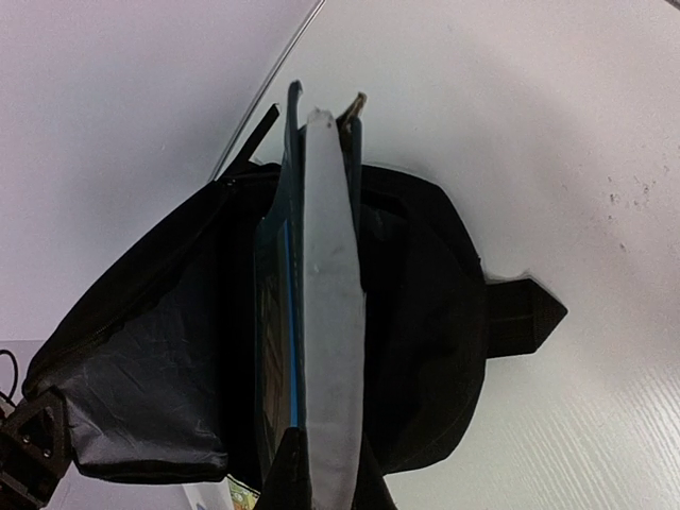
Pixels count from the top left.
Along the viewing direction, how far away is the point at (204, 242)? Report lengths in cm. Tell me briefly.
The point at (204, 242) is at a depth of 30cm.
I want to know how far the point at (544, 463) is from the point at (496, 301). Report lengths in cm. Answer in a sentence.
From the point at (544, 463) to the point at (496, 301) it is 14cm.
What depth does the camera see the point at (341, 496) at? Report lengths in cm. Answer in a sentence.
The distance between the camera and the point at (341, 496) comes out to 7cm.
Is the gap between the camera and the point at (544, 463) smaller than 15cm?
no
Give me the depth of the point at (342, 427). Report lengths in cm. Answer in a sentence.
From where the picture was taken, the point at (342, 427) is about 7cm away.
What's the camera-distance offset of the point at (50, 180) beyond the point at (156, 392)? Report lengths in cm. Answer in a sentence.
From the camera, the point at (50, 180) is more distant than the point at (156, 392) by 19cm.
